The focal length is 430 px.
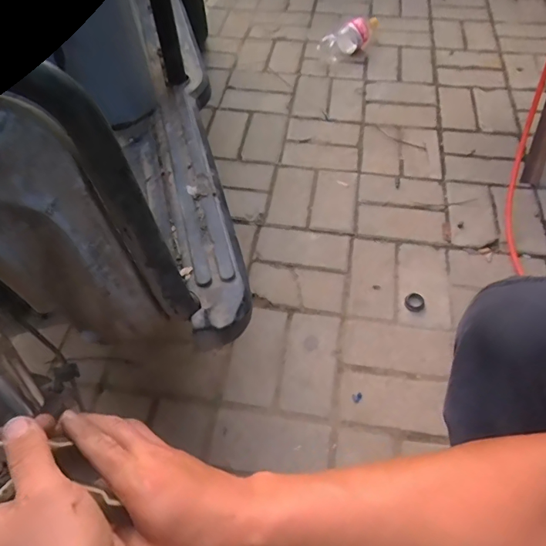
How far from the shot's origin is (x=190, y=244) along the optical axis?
1.875ft

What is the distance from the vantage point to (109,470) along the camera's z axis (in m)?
0.289

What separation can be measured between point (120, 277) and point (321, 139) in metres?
0.803

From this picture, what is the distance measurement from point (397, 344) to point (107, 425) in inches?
22.75

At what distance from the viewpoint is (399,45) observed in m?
1.313

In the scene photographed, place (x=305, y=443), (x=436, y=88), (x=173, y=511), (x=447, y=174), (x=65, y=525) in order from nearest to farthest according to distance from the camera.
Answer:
(x=65, y=525), (x=173, y=511), (x=305, y=443), (x=447, y=174), (x=436, y=88)

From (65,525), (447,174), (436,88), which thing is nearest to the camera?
(65,525)

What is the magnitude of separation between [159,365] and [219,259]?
0.308 m

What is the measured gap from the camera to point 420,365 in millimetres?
755

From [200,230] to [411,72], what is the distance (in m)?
0.959

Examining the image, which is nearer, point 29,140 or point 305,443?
point 29,140

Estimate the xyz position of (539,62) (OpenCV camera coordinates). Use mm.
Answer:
(748, -590, 1207)

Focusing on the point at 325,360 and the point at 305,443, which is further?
the point at 325,360

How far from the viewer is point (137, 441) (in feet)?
1.041

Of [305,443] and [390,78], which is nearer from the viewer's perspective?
[305,443]

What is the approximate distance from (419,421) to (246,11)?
1.390 m

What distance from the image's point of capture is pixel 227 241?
1.875 ft

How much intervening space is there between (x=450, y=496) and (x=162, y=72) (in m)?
0.821

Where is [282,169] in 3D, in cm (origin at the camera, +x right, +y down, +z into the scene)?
(2.3, -25.1, 103.8)

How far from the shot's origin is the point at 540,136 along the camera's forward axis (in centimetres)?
97.3

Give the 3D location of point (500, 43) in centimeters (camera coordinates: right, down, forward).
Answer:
(68.8, -69.5, 130.2)

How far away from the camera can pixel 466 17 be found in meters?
1.392

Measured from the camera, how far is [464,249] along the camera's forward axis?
0.897 metres
